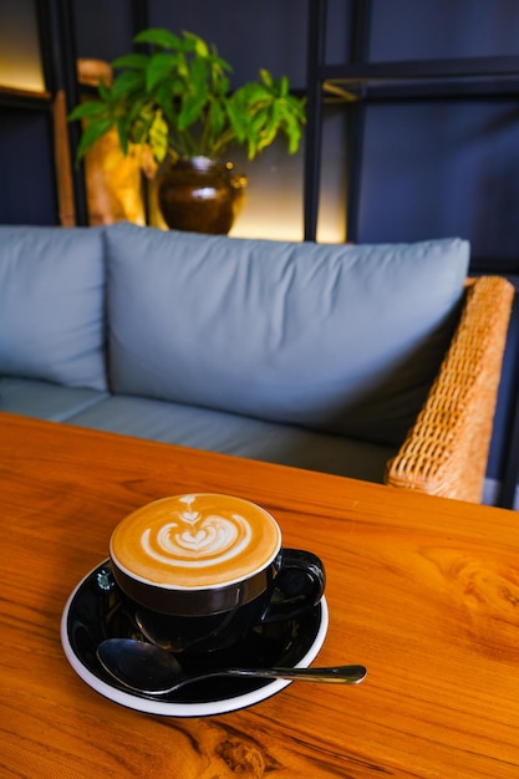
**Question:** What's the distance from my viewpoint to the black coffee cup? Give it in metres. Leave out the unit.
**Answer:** 0.577

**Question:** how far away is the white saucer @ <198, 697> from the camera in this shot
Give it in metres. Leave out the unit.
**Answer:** 0.558

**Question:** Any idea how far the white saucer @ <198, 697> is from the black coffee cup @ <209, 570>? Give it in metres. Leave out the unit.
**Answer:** 0.071

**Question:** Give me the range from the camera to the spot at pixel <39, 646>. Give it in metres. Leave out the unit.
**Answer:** 0.621

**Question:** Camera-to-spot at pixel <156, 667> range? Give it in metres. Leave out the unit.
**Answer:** 0.575

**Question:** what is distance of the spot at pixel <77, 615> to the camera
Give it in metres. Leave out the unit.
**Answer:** 0.622

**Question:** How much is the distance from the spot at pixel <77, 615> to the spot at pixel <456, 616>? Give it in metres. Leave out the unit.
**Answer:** 0.245

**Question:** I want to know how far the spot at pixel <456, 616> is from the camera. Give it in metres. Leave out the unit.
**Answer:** 0.649

